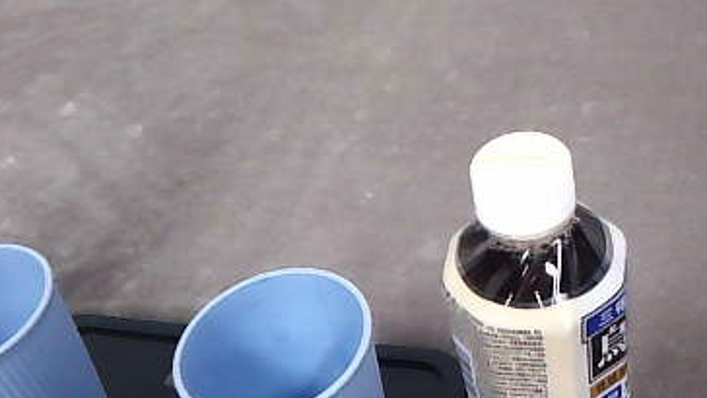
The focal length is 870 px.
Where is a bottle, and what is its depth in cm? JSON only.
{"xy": [535, 270], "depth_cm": 26.5}
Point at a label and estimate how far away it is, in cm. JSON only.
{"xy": [544, 371], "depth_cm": 28.2}
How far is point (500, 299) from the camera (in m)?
0.269
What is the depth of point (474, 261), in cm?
27.6
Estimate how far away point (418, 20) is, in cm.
71.1
